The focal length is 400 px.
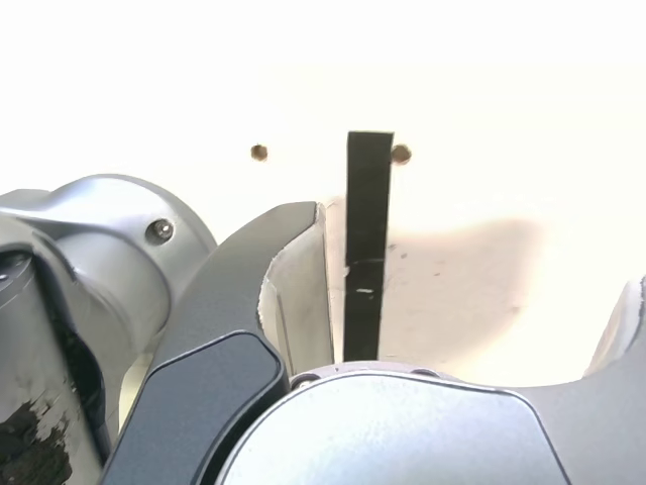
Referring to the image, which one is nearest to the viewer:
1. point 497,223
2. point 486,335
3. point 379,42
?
point 379,42

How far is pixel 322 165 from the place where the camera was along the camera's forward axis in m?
0.181

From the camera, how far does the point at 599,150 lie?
0.165m

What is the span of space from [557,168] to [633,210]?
4.1 cm

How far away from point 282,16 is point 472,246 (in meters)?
0.133

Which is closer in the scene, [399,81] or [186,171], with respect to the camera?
[399,81]

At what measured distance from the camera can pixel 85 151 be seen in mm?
192

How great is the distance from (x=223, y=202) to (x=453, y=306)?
13.0cm

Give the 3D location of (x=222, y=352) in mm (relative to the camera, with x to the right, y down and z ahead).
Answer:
(-17, 20, 71)

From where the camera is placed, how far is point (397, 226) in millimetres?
190

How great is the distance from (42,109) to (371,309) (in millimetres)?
190

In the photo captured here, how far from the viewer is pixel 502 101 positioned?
16.1cm

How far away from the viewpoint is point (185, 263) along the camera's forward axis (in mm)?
194

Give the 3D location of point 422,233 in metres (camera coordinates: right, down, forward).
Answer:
(0.050, -0.004, 0.190)

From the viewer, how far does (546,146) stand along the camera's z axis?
0.167m

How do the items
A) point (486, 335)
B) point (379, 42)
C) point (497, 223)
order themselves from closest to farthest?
point (379, 42) → point (497, 223) → point (486, 335)

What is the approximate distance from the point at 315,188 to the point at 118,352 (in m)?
0.111

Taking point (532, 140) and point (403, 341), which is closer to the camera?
point (532, 140)

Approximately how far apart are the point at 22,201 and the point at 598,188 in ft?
0.893

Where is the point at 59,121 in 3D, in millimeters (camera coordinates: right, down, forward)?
(-125, -58, 187)

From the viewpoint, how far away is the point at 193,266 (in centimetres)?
19.7

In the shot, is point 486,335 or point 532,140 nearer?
point 532,140

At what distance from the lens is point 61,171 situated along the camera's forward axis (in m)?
0.198
